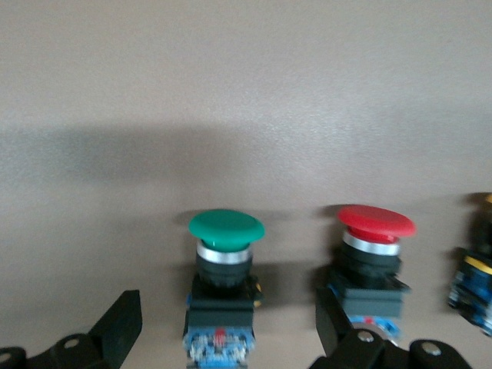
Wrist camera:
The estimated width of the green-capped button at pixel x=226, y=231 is 4 cm.
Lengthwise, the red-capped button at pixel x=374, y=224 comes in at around 4 cm.
